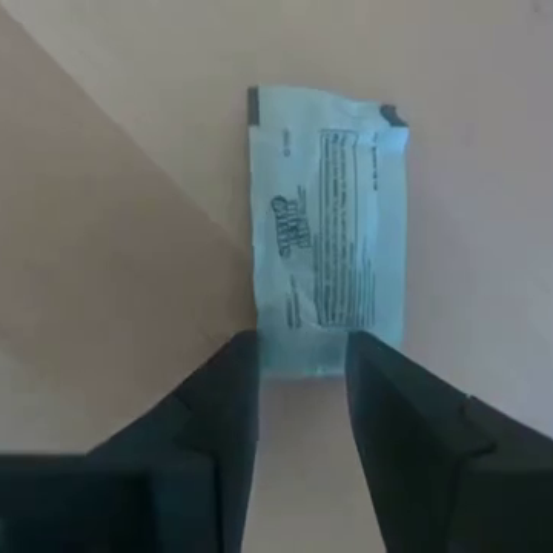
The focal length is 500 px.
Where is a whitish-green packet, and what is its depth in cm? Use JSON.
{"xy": [326, 231], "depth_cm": 10.3}
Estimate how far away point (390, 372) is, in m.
0.081
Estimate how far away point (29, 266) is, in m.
0.098
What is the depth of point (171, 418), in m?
0.066
